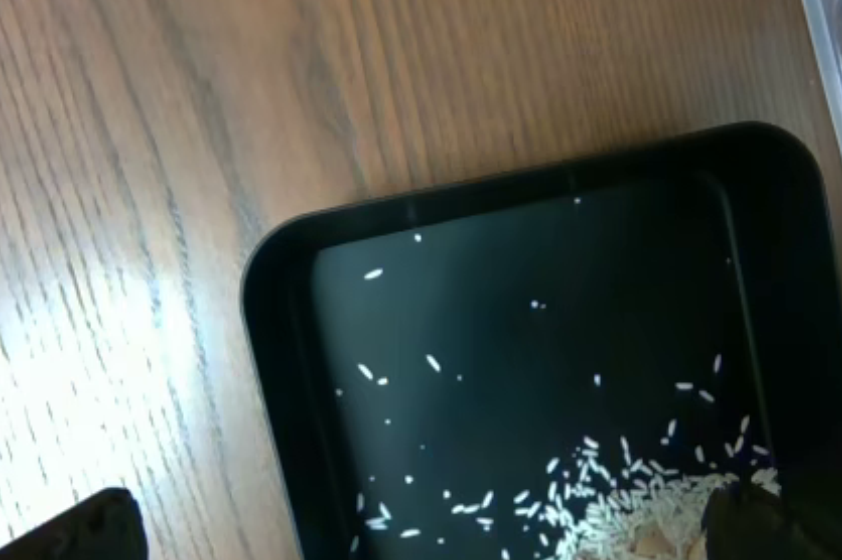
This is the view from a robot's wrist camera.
Under 77 millimetres from my fingertips to the black tray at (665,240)? (Y/N)
Answer: N
